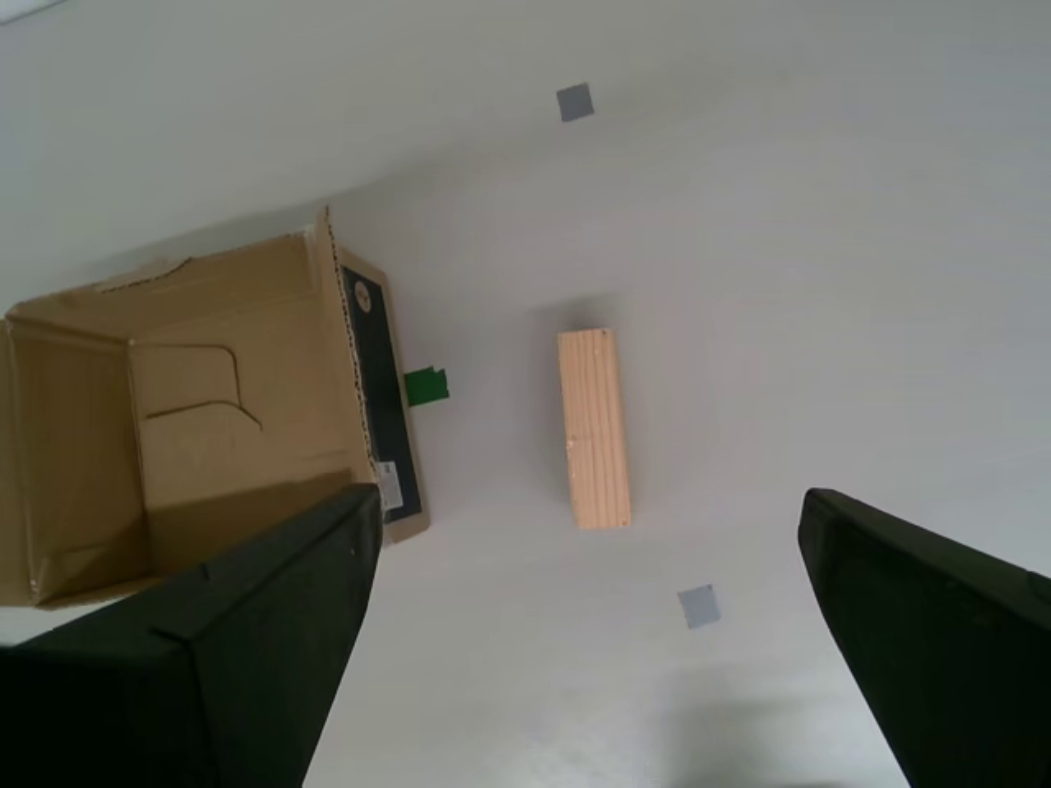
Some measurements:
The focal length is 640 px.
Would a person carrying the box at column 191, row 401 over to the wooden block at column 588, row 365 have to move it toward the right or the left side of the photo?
Right

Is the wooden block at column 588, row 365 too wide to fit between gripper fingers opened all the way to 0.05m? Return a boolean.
False

